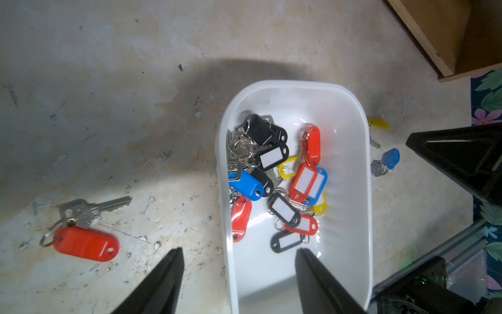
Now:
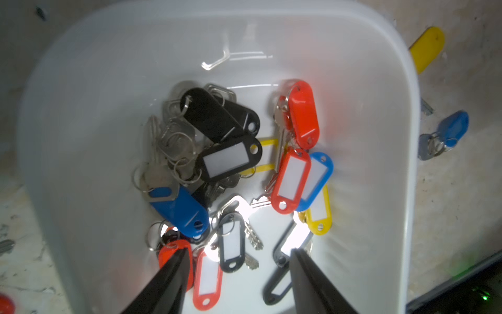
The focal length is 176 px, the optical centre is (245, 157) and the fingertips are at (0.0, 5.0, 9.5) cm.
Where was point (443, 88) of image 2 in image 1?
[384, 133]
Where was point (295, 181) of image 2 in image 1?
[306, 182]
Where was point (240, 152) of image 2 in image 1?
[278, 152]
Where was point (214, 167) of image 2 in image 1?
[265, 161]
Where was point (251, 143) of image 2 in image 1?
[283, 147]
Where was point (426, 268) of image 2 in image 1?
[384, 257]
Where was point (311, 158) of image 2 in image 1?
[316, 170]
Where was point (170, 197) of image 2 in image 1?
[236, 178]
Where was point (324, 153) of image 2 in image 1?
[322, 168]
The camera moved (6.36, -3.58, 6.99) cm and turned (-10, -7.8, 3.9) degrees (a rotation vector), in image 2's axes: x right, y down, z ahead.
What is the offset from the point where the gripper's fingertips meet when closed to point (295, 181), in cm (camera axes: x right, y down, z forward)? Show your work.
In image 1: (306, 182)
Lens distortion: small
Corrected for the turn = (306, 182) rotated by (10, 7.8, -3.9) degrees = (334, 146)
Disparity in x = 334 - 295 = 39 px
Pixels from centre = 334 - 245 = 89 px
Depth = (focal length * move right - pixels from centre * move ahead) / disparity = (176 * 6.36 - 89 * 6.99) / 39 = (1119.36 - 622.11) / 39 = 497.25 / 39 = 12.8 cm
Right of the camera = (x - centre x) * depth / focal length = (295 - 245) * 12.8 / 176 = 3.6 cm
Down from the camera = (y - centre y) * depth / focal length = (181 - 157) * 12.8 / 176 = 1.7 cm
Offset = (right, down, depth) - fingertips = (3.6, 1.7, 12.8) - (0.0, 5.0, 9.5) = (3.6, -3.3, 3.3) cm
If I closed now, would that point be between the fingertips? no
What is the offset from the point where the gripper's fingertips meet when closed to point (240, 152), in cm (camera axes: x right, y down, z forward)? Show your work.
In image 1: (278, 152)
Lens distortion: small
Corrected for the turn = (278, 152) rotated by (10, 7.8, -3.9) degrees = (303, 117)
Disparity in x = 303 - 240 = 63 px
Pixels from centre = 303 - 245 = 58 px
Depth = (focal length * move right - pixels from centre * move ahead) / disparity = (176 * 6.36 - 58 * 6.99) / 63 = (1119.36 - 405.42) / 63 = 713.94 / 63 = 11.3 cm
Right of the camera = (x - centre x) * depth / focal length = (240 - 245) * 11.3 / 176 = -0.3 cm
Down from the camera = (y - centre y) * depth / focal length = (152 - 157) * 11.3 / 176 = -0.3 cm
Offset = (right, down, depth) - fingertips = (-0.3, -0.3, 11.3) - (0.0, 5.0, 9.5) = (-0.3, -5.3, 1.8) cm
If I closed now, would that point be between the fingertips? no
